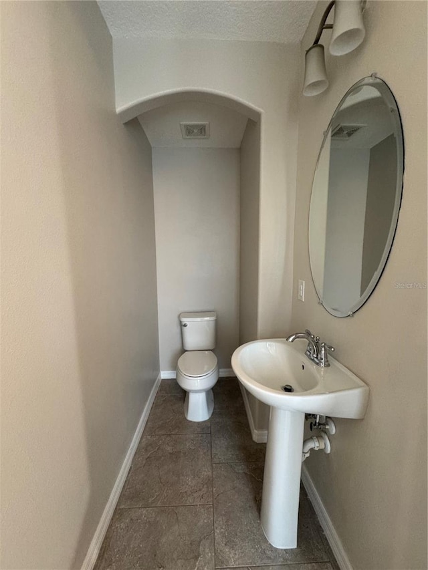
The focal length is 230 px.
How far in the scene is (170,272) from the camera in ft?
8.03

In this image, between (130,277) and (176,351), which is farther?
(176,351)

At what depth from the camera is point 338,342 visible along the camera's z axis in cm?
105

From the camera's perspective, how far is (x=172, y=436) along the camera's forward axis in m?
1.75

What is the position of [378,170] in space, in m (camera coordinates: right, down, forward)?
(0.58, -0.41, 0.83)

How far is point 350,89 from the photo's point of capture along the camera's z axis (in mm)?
944

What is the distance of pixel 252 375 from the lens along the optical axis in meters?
1.20

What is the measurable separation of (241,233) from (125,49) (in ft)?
4.96

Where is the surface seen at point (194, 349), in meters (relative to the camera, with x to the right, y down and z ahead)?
(-0.20, 0.64, 2.33)

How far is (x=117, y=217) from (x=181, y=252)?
3.44 ft

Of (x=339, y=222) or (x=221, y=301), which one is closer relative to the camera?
(x=339, y=222)

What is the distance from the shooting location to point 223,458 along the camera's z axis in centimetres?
156

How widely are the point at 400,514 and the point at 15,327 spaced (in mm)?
1276

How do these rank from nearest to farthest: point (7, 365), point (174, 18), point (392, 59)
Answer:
point (7, 365), point (392, 59), point (174, 18)

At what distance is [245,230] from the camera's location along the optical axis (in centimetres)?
210

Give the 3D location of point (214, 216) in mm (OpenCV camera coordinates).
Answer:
(3, -693, 2379)

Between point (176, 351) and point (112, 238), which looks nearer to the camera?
point (112, 238)

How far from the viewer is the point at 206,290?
97.7 inches

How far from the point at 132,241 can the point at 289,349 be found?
4.12ft

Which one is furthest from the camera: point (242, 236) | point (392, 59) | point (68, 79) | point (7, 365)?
point (242, 236)

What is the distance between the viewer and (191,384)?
179 cm

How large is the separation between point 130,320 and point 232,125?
5.67ft

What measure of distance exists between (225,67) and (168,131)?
0.81 meters
